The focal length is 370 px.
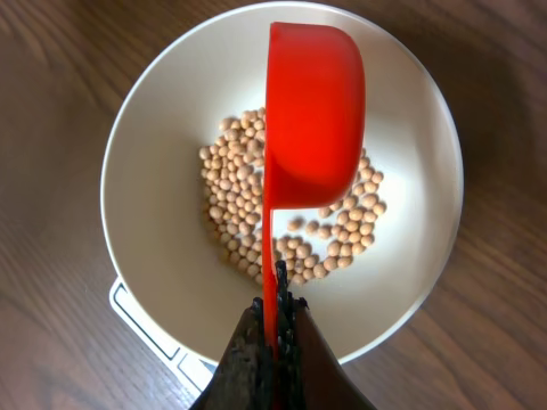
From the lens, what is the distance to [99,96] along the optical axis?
31.8 centimetres

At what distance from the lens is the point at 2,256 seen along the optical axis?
336 mm

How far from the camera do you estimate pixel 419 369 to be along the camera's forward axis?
23.5 centimetres

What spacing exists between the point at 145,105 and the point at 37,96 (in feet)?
0.72

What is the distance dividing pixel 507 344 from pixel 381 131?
150mm

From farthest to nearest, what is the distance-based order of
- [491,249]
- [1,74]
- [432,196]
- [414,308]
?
1. [1,74]
2. [491,249]
3. [432,196]
4. [414,308]

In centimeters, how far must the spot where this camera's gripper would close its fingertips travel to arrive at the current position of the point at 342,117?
6.2

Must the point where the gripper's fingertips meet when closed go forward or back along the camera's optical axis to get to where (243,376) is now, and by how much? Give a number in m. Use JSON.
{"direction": "back", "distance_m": 0.033}

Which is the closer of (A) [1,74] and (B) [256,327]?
(B) [256,327]

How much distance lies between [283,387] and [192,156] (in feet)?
0.59

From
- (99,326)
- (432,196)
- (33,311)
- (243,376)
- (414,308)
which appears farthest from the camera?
(33,311)

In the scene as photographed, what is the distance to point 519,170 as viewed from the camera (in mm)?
228

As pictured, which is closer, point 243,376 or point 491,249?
point 243,376

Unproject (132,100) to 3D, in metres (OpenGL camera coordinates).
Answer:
(-0.072, 0.053, -0.186)

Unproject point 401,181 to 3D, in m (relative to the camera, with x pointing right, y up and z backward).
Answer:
(0.068, 0.012, -0.198)

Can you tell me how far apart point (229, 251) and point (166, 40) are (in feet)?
0.63

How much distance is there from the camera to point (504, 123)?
0.762 feet

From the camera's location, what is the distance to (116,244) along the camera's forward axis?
18.4 centimetres

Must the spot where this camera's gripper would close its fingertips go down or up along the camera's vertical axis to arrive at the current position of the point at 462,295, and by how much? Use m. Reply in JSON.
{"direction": "down", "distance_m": 0.022}

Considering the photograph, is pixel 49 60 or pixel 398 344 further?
pixel 49 60

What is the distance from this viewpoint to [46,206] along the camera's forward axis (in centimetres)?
32.6

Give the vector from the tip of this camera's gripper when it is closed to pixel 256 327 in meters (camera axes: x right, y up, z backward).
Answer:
(-0.001, 0.008, 0.017)

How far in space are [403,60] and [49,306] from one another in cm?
33.3

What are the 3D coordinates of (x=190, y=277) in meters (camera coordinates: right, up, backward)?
(-0.046, -0.041, -0.207)

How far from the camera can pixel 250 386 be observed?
59 mm

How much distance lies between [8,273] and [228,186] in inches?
9.86

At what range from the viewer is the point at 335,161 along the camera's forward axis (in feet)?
0.33
